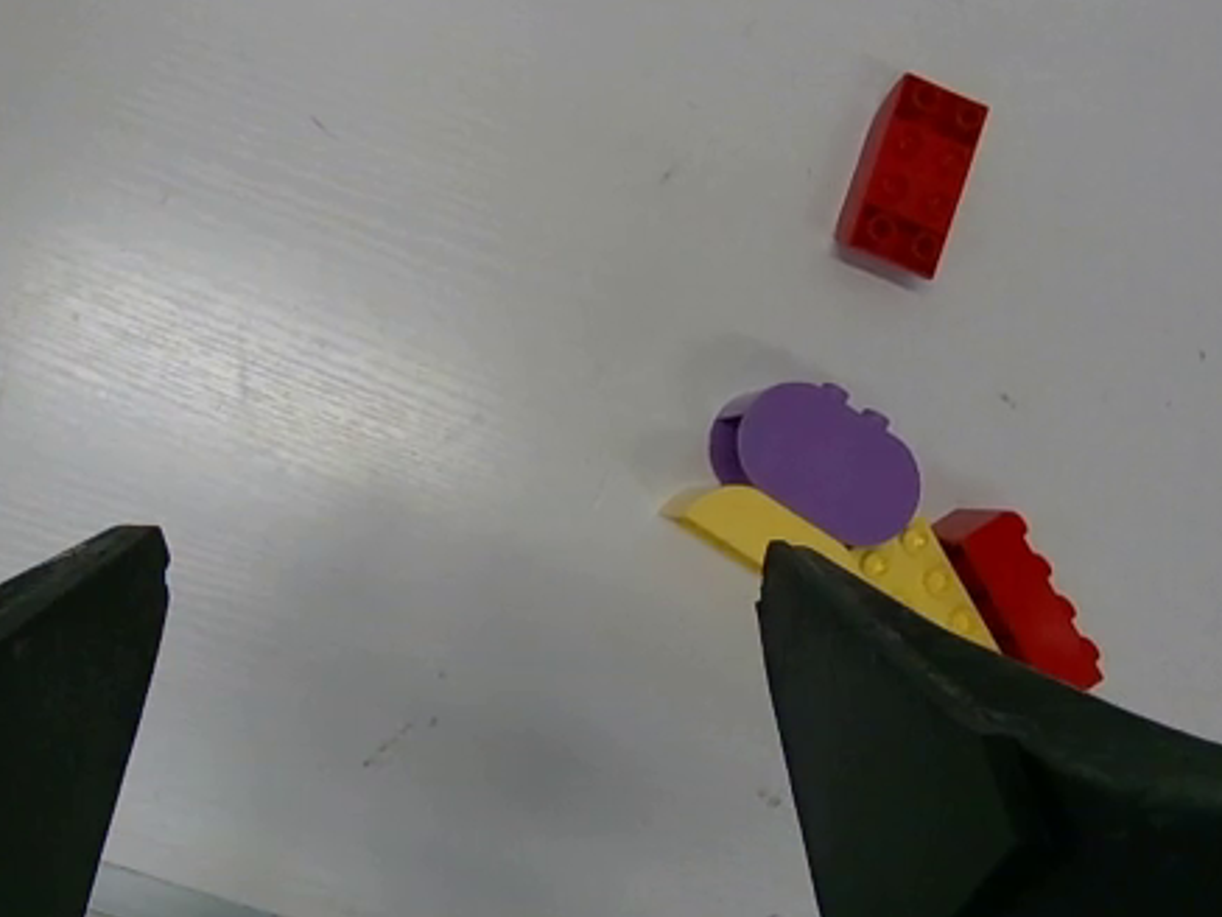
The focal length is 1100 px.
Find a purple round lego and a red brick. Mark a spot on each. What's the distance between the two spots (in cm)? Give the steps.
Purple round lego: at (829, 454), depth: about 34.3 cm
Red brick: at (915, 174), depth: about 36.4 cm
Difference in the image plane: about 9.9 cm
Depth difference = 36.4 - 34.3 = 2.1 cm
Distance = sqrt(difference in the image plane^2 + depth difference^2) = sqrt(9.9^2 + 2.1^2) = 10.1 cm
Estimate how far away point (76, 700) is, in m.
0.120
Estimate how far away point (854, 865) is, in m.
0.109
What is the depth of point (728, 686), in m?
0.367
